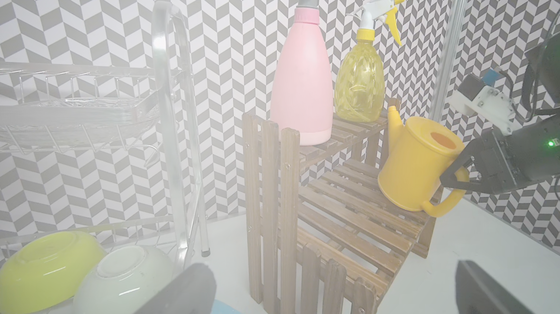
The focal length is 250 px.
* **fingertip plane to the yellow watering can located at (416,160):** 24 cm
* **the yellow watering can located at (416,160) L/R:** right
